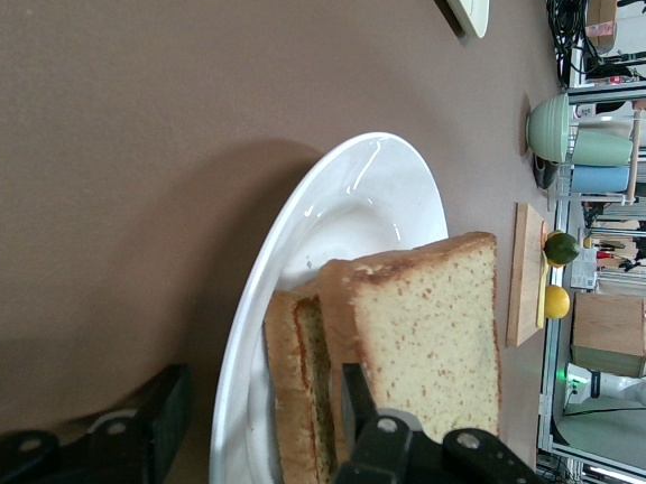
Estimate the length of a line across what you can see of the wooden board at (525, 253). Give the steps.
True span ≈ 23.5 cm
Edges: (522, 341), (528, 204)
Apparent span = √((528 - 522)² + (341 - 204)²) = 137 px
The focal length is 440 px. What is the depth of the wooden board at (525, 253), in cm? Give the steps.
Depth = focal length × true span / apparent span = 440 × 23.5 / 137 = 75.5 cm
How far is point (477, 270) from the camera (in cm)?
21.2
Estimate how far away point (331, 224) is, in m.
0.21
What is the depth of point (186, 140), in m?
0.15
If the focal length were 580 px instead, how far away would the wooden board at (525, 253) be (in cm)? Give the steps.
Depth = focal length × true span / apparent span = 580 × 23.5 / 137 = 99.5 cm
